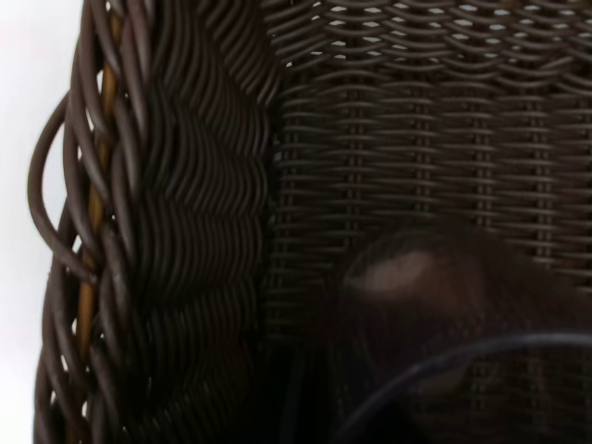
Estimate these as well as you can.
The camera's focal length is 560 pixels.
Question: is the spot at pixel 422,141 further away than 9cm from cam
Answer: Yes

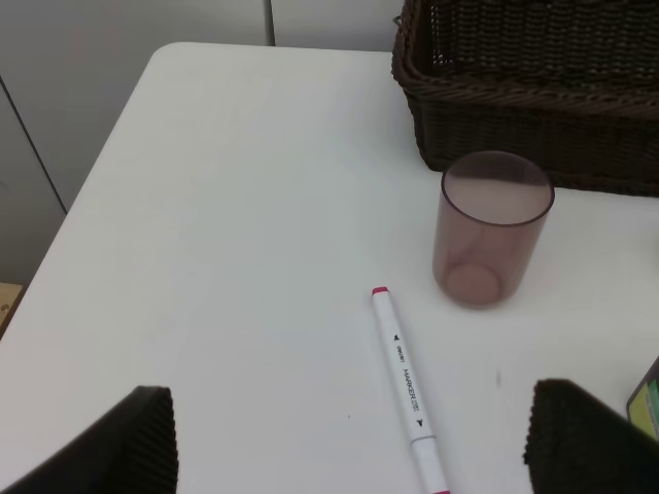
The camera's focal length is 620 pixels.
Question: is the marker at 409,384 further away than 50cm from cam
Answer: No

